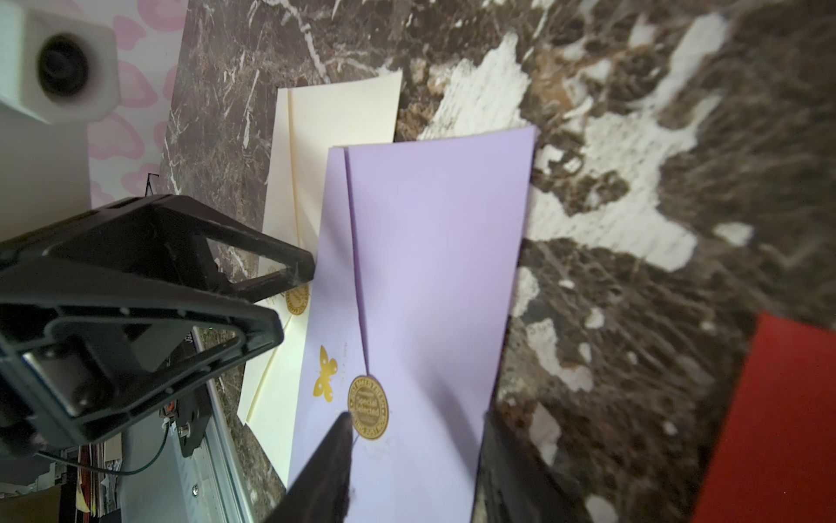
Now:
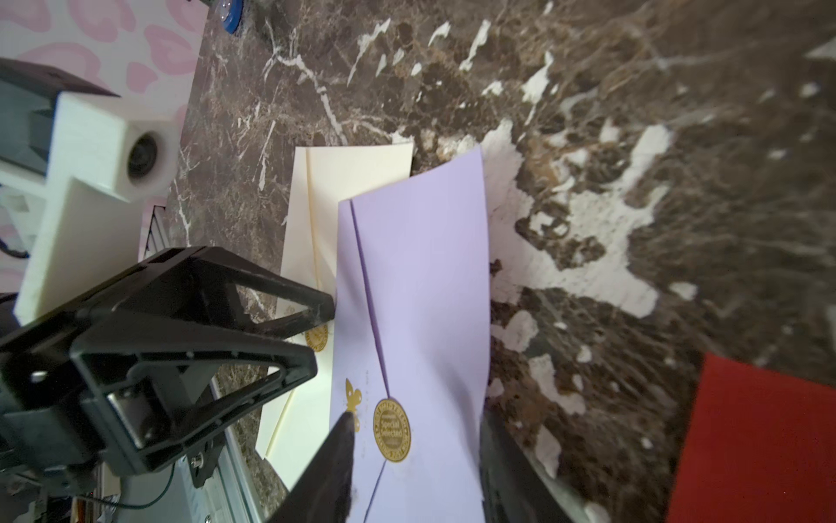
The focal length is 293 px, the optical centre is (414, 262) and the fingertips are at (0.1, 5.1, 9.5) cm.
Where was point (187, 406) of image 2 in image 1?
[138, 371]
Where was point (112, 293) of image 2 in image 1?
[51, 236]
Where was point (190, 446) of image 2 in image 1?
[139, 415]
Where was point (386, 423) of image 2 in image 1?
[363, 400]
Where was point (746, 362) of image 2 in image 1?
[817, 326]
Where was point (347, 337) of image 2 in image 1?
[329, 300]
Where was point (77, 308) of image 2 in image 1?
[6, 249]
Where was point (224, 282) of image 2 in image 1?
[190, 234]
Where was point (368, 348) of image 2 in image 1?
[350, 315]
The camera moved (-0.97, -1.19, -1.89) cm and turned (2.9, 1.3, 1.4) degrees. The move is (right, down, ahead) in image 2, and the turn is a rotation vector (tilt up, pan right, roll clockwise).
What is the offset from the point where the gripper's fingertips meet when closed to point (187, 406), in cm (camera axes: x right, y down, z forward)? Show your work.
Same point in image 1: (138, 371)
Lens distortion: small
Corrected for the turn = (138, 371) rotated by (-2.9, -1.3, -1.4) degrees = (122, 398)
Disparity in x = 122 - 187 = -65 px
Pixels from centre = 122 - 414 = -292 px
Depth = (focal length * move right - pixels from centre * move ahead) / disparity = (293 * (-0.97) - (-292) * (-1.89)) / (-65) = (-284.21 - 551.88) / (-65) = -836.09 / (-65) = 12.9 cm
Right of the camera ~ -10.0 cm
Down from the camera ~ 5.9 cm
From the fingertips = (right, down, depth) - fingertips = (-10.0, 5.9, 12.9) - (0.1, 5.1, 9.5) = (-10.1, 0.8, 3.4) cm
Would the fingertips close on that exact spot? no
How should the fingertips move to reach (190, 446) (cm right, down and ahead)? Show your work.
Same point in image 1: (139, 415)
Lens distortion: small
Corrected for the turn = (139, 415) rotated by (-2.9, -1.3, -1.4) degrees = (122, 445)
Disparity in x = 122 - 190 = -68 px
Pixels from centre = 122 - 414 = -292 px
Depth = (focal length * move right - pixels from centre * move ahead) / disparity = (293 * (-0.97) - (-292) * (-1.89)) / (-68) = (-284.21 - 551.88) / (-68) = -836.09 / (-68) = 12.3 cm
Right of the camera ~ -9.4 cm
Down from the camera ~ 7.2 cm
From the fingertips = (right, down, depth) - fingertips = (-9.4, 7.2, 12.3) - (0.1, 5.1, 9.5) = (-9.5, 2.1, 2.8) cm
Would the fingertips close on that exact spot? no
